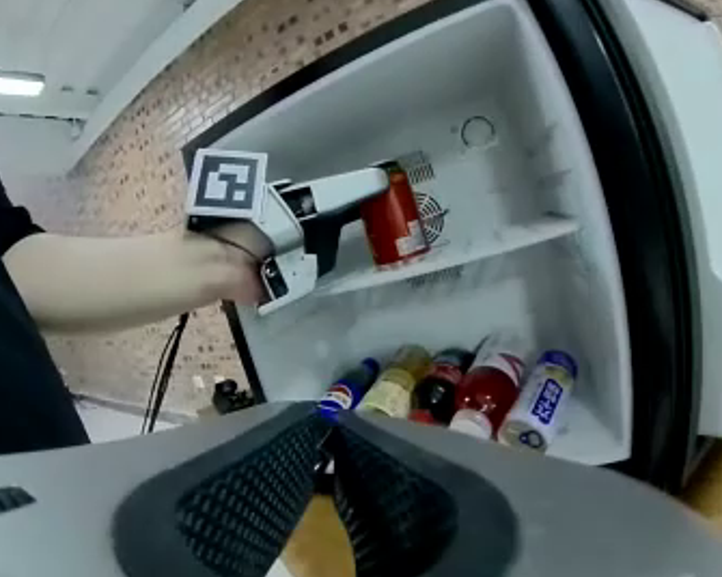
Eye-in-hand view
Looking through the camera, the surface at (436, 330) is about fifty-five centimetres away.
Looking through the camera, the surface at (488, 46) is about twenty-eight centimetres away.
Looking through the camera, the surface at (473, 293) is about fifty-one centimetres away.
